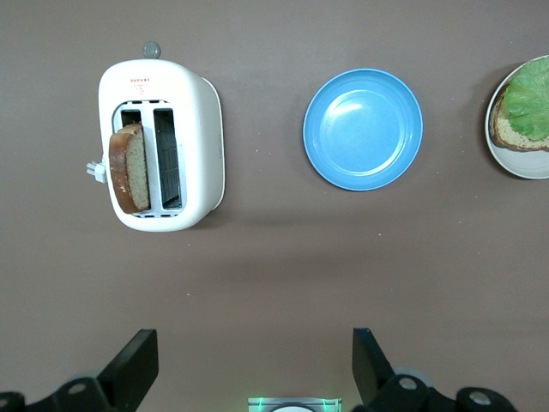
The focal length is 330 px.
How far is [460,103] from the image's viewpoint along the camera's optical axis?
55.9 cm

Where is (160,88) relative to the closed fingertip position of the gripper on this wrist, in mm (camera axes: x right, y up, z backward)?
(-132, 210, -240)

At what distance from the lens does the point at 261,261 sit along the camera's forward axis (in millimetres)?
623

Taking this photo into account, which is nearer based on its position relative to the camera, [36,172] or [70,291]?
[36,172]

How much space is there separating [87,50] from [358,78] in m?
0.450

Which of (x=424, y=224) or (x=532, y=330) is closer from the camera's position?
(x=424, y=224)

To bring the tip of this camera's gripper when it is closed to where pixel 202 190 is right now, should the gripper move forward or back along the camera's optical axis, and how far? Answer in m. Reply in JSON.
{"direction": "forward", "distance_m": 0.278}

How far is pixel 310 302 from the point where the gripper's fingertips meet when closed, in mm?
494

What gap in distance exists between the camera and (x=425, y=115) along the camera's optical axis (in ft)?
1.849

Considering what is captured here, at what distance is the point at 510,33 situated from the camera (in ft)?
1.754

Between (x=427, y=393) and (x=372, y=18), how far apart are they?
575 millimetres

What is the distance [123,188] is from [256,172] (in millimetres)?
254

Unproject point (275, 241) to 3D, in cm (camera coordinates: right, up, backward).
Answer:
(-0.3, -5.8, -61.4)

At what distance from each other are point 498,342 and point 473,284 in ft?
0.460

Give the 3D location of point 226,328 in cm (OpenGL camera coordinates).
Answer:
(-10.1, -23.3, -65.3)

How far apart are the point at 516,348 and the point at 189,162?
714 millimetres

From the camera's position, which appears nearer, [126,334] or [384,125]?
[384,125]

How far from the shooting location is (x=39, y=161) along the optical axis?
0.588 metres

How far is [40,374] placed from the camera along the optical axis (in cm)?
68.2

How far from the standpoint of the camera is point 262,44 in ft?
1.779

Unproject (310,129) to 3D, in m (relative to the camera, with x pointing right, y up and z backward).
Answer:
(0.055, 0.134, -0.554)

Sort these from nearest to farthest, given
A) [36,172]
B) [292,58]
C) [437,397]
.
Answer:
[437,397] < [292,58] < [36,172]

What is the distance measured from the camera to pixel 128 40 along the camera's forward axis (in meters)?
0.543

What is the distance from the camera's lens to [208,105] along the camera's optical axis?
18.85 inches

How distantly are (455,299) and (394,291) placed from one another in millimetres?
121

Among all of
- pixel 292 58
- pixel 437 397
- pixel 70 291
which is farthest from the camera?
pixel 70 291

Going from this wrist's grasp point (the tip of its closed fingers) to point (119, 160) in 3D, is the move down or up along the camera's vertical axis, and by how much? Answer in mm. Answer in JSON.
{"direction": "up", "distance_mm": 117}
